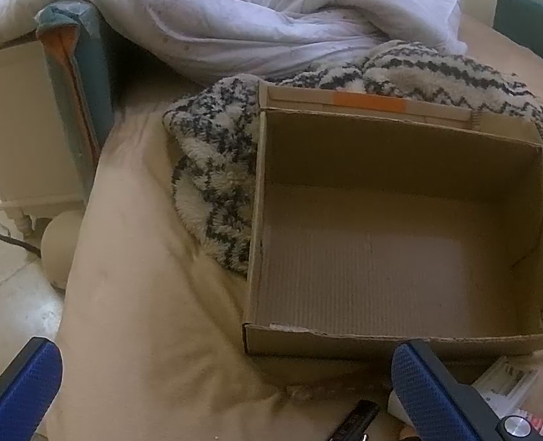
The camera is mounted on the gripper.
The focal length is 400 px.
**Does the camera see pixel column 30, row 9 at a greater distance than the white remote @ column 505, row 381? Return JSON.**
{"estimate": true}

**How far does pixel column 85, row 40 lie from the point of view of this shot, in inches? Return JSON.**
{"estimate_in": 18.6}

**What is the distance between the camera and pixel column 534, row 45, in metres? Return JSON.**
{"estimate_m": 1.202}

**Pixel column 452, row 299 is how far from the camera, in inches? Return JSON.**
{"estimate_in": 14.0}

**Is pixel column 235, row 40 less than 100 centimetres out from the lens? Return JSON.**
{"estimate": true}

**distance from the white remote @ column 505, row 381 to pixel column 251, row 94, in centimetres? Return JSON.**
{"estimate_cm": 47.6}

